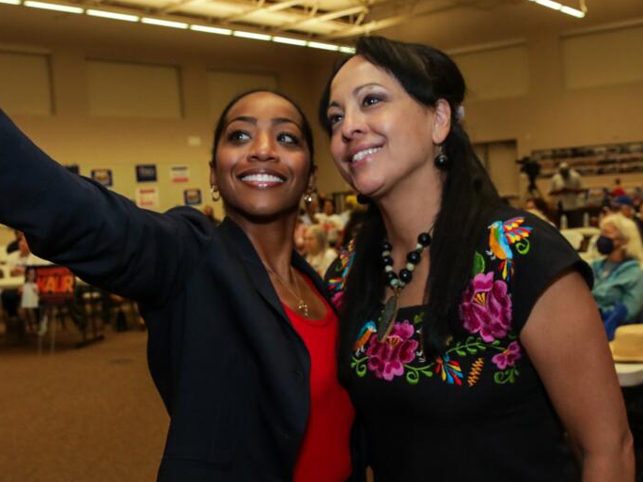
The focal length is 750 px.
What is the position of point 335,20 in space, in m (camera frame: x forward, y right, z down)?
(18.90, 0.34, -5.62)

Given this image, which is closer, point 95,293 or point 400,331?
point 400,331

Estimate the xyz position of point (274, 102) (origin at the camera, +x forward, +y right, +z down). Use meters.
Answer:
(1.49, -0.09, -0.28)

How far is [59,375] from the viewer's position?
7.05 metres

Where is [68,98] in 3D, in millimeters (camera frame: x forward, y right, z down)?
(15558, -5365, -3024)

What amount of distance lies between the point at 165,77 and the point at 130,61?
1001 mm

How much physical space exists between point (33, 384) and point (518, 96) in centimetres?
1404

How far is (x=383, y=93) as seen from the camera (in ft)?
4.49

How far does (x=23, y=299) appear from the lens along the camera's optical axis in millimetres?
8261

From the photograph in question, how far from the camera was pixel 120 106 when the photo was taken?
54.8 feet

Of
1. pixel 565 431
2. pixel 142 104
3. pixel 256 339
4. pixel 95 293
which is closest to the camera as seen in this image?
pixel 256 339

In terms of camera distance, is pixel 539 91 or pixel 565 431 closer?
pixel 565 431

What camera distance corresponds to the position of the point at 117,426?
5.32 meters

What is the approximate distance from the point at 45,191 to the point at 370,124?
0.62 meters

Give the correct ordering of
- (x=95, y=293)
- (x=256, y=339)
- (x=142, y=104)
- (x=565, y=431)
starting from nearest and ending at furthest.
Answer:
(x=256, y=339) < (x=565, y=431) < (x=95, y=293) < (x=142, y=104)

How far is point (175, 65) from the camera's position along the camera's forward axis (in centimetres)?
1776

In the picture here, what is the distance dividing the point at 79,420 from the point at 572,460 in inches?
188

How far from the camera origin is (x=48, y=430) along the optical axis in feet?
17.3

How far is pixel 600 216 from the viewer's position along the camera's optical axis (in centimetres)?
1229

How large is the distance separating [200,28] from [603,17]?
878 cm

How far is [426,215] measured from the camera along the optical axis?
1.44 m

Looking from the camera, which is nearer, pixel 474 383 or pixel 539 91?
pixel 474 383

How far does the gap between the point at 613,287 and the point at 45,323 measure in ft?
20.3
